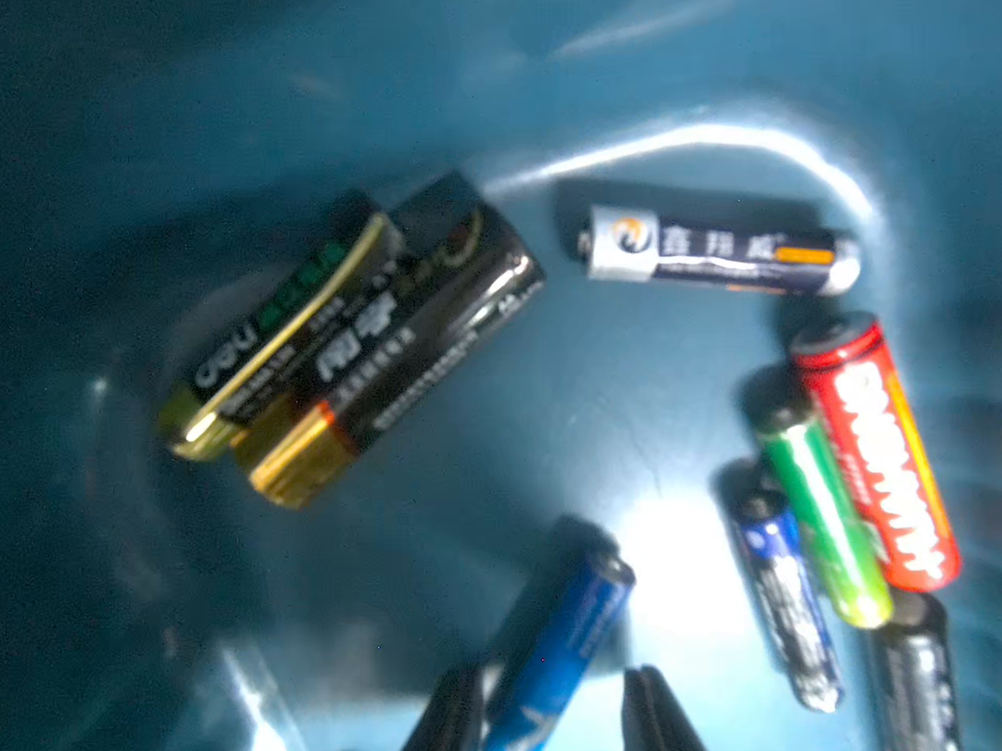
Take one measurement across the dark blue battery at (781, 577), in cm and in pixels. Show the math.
Real span ≈ 4.5 cm
Edges: (756, 491), (820, 711)
Span in pixels = √((820 - 756)² + (711 - 491)²) = 229 px
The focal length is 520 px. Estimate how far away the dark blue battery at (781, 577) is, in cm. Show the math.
Distance = focal length × real span / span in pixels = 520 × 4.5 / 229 = 10.2 cm
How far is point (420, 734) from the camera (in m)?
0.076
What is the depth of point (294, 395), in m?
0.076
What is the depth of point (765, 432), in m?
0.089
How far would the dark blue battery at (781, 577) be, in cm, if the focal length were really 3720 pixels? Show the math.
Distance = focal length × real span / span in pixels = 3720 × 4.5 / 229 = 73.1 cm
